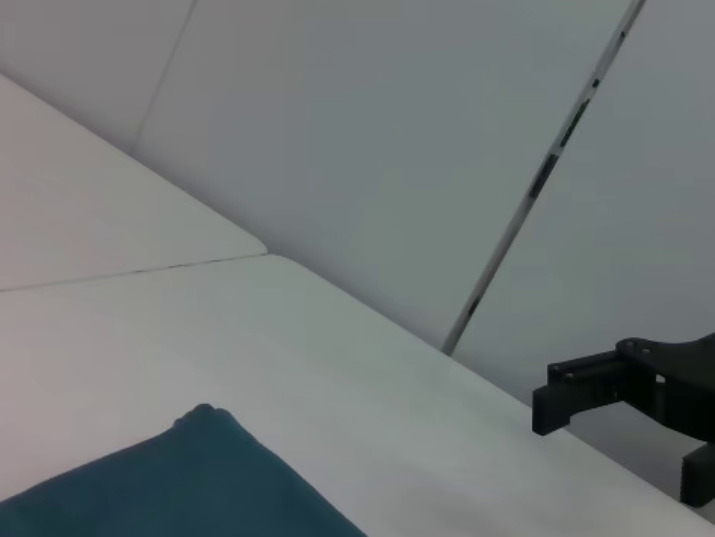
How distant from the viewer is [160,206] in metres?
0.844

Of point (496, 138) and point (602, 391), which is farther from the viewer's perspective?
point (496, 138)

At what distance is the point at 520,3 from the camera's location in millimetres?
787

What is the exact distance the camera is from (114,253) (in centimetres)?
69.2

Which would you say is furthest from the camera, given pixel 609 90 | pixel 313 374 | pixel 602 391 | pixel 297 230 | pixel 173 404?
pixel 297 230

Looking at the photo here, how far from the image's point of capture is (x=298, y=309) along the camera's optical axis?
0.763 metres

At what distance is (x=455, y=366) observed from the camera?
81.4 cm

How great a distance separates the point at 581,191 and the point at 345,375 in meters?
0.273

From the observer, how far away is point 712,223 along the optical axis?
29.87 inches

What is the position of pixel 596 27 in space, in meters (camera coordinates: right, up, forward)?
(0.201, 0.203, 0.769)

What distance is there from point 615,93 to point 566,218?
11.4cm

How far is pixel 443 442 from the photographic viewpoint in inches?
25.72

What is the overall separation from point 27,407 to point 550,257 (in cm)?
48.6

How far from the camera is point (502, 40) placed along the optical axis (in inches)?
31.36

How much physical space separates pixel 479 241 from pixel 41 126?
43.0 cm

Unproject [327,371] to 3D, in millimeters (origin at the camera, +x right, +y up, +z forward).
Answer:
(-22, -75, 673)

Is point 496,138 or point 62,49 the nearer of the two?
point 496,138

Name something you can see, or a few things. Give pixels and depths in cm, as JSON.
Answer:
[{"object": "shirt", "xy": [192, 515], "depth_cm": 42.6}]
